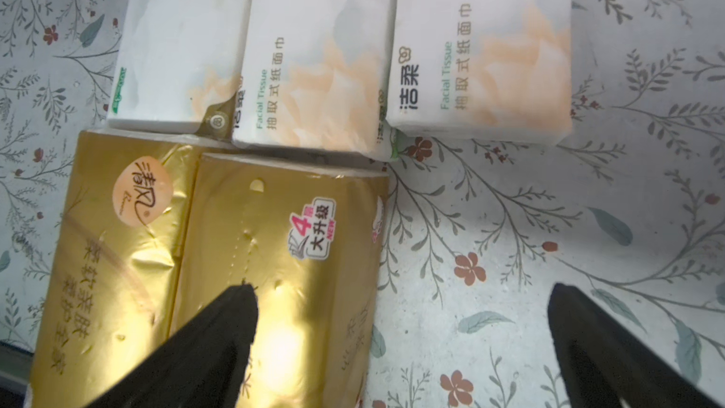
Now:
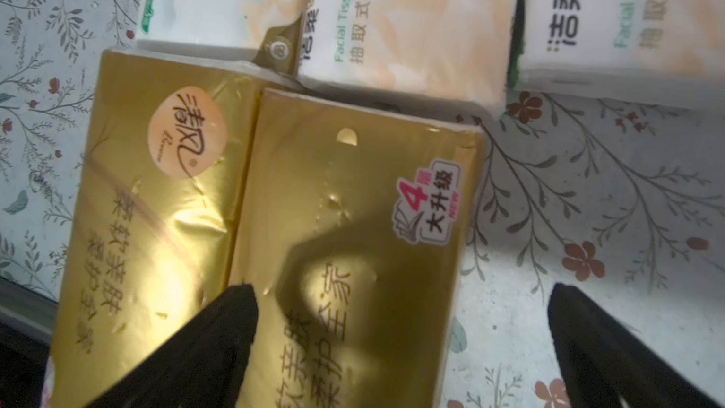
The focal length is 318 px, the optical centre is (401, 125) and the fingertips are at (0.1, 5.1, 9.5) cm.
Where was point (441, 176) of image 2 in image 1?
[320, 209]
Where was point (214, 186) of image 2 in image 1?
[163, 230]
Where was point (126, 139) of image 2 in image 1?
[96, 199]
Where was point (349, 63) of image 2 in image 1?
[267, 129]
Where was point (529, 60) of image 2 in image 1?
[391, 119]
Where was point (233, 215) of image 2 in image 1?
[178, 252]
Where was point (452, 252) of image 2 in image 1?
[332, 265]
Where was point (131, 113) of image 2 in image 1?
[100, 179]
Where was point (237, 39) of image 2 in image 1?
[184, 115]
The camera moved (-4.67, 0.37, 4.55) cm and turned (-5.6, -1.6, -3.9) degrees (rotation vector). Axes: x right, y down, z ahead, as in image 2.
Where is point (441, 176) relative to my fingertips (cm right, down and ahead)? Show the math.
Match in image 1: (320, 209)
Lens distortion: small
With the camera's turn undone = (320, 209) rotated by (5.6, 1.6, 3.9) degrees = (327, 171)
Parallax in x = 327 − 441 = -114 px
Pixels from centre = 327 − 401 = -74 px
Depth = (focal length × move right − pixels from centre × move ahead) / parallax = (318 × (-4.67) − (-74) × 4.55) / (-114) = (-1485.06 − (-336.7)) / (-114) = -1148.36 / (-114) = 10.1 cm
Right of the camera = (x − centre x) × depth / focal length = (441 − 401) × 10.1 / 318 = 1.3 cm
Down from the camera = (y − centre y) × depth / focal length = (176 − 125) × 10.1 / 318 = 1.6 cm
Offset = (right, down, depth) − fingertips = (1.3, 1.6, 10.1) − (0.1, 5.1, 9.5) = (1.2, -3.5, 0.6) cm
Between the fingers? no
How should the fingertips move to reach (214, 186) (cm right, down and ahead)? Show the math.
Match in image 1: (163, 230)
Lens distortion: small
With the camera's turn undone = (163, 230) rotated by (5.6, 1.6, 3.9) degrees = (177, 180)
Parallax in x = 177 − 214 = -37 px
Pixels from centre = 177 − 401 = -224 px
Depth = (focal length × move right − pixels from centre × move ahead) / parallax = (318 × (-4.67) − (-224) × 4.55) / (-37) = (-1485.06 − (-1019.2)) / (-37) = -465.86 / (-37) = 12.6 cm
Right of the camera = (x − centre x) × depth / focal length = (214 − 401) × 12.6 / 318 = -7.4 cm
Down from the camera = (y − centre y) × depth / focal length = (186 − 125) × 12.6 / 318 = 2.4 cm
Offset = (right, down, depth) − fingertips = (-7.4, 2.4, 12.6) − (0.1, 5.1, 9.5) = (-7.5, -2.7, 3.1) cm
Between the fingers? no
